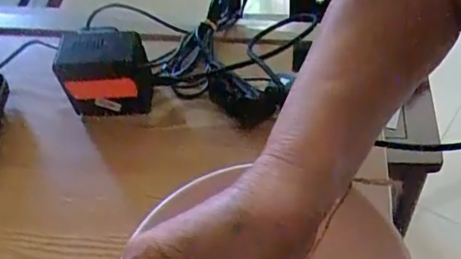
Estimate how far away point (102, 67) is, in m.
0.487
